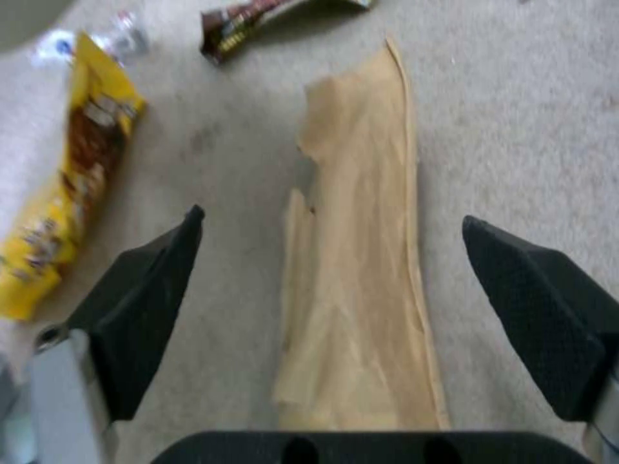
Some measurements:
Where in the image do you see the darker wrapper, and how far from the camera (in centimeters)?
<258, 20>, 29.7 centimetres
